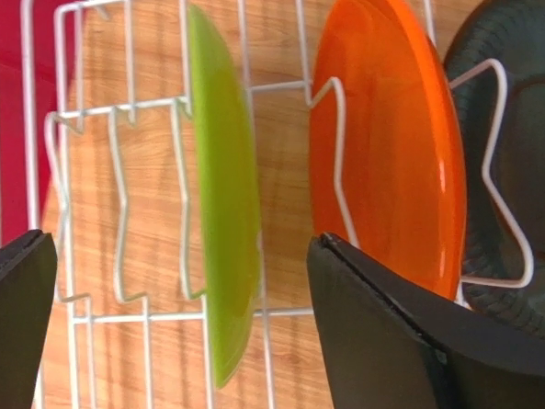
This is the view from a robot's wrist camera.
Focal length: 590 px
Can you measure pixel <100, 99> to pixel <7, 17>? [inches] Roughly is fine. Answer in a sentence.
The distance is about 3 inches.
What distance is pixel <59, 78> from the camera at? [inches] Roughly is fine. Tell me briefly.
About 13 inches.
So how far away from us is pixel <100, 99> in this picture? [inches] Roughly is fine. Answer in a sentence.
It's roughly 13 inches from the lens.
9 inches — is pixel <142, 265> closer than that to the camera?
no
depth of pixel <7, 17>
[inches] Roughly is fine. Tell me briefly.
13 inches from the camera.
